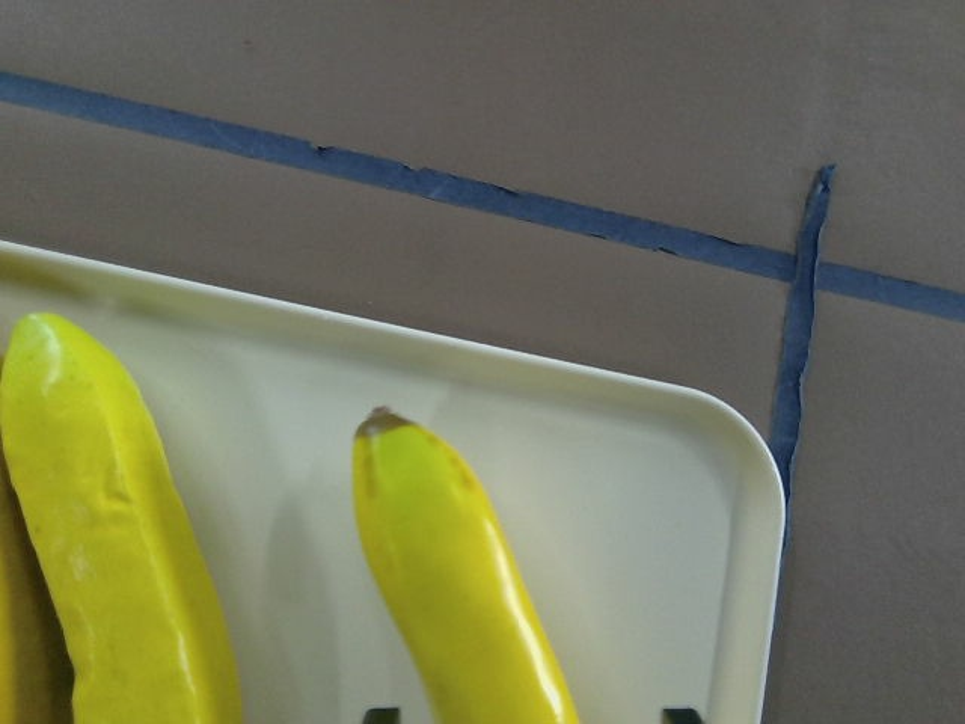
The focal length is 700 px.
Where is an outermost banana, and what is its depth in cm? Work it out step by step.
Position in the image: (454, 590)
Endpoints: (386, 605), (511, 552)
Apparent size = sqrt((511 - 386)^2 + (605 - 552)^2) = 136 px
Physical size: about 3.4 cm
Depth = focal length * physical size / apparent size = 700 * 3.4 / 136 = 17.5 cm
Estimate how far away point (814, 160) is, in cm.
24.0
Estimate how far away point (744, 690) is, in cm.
20.5
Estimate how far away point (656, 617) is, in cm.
20.9
